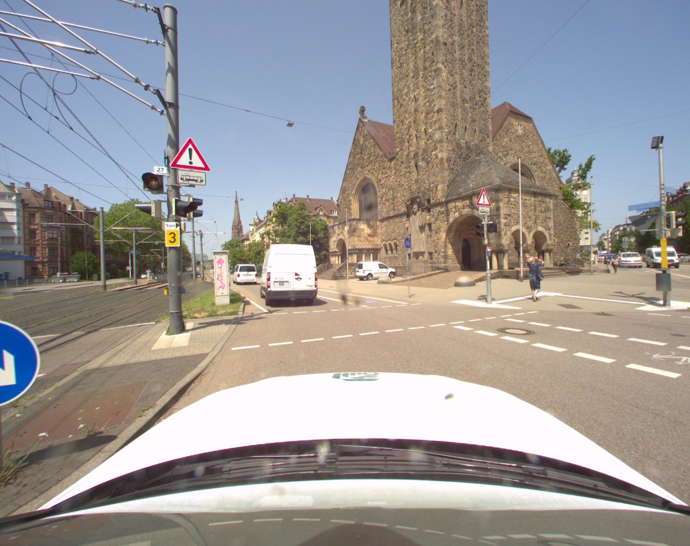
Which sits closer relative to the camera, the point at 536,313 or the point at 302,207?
the point at 536,313

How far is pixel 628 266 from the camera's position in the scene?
3468 centimetres

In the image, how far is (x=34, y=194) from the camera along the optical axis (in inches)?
2497

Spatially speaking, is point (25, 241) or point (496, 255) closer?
point (496, 255)

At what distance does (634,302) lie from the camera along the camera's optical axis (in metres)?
10.6

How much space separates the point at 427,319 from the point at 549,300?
684 cm

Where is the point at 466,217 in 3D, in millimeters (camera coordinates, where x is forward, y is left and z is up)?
(23642, -10157, 4599)

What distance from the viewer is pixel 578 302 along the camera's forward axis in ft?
36.4

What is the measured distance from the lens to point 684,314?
8.50 m

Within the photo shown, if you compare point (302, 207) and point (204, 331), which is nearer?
point (204, 331)

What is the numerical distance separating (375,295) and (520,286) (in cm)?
831

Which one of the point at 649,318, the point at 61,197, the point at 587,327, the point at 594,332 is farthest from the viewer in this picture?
the point at 61,197

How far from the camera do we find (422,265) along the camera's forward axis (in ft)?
89.7

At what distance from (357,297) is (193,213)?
974 centimetres

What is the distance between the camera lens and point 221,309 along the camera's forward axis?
33.0ft

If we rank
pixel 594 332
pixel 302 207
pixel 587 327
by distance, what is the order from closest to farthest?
pixel 594 332 < pixel 587 327 < pixel 302 207

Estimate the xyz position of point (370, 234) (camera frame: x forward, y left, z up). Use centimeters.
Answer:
(3398, -303, 451)

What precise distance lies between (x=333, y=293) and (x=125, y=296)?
12894 millimetres

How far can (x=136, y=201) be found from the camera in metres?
79.1

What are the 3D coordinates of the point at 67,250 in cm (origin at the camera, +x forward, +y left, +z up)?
(6877, 6463, 520)

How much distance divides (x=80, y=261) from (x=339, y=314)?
258 feet

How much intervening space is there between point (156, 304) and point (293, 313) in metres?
7.54

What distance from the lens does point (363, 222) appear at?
33.5 metres
